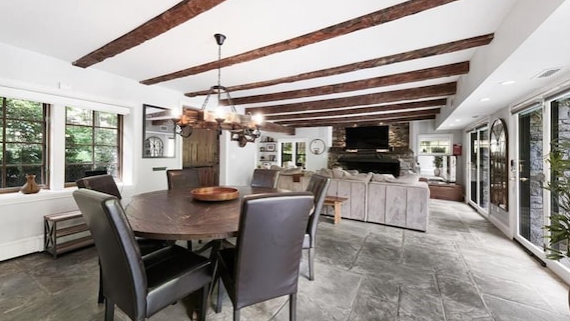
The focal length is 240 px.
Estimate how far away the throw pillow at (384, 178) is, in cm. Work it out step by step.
Endpoints: (372, 177), (395, 178)
Actual size ≈ 41.5 cm
Size in pixels = sqrt((395 - 372)^2 + (178 - 177)^2) = 23 px
Distance = focal length * actual size / size in pixels = 240 * 41.5 / 23 = 433.0 cm
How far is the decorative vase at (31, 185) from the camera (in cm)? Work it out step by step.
Endpoints: (20, 189), (40, 189)
Actual size ≈ 23.9 cm
Size in pixels = 40 - 20 = 20 px
Distance = focal length * actual size / size in pixels = 240 * 23.9 / 20 = 286.8 cm
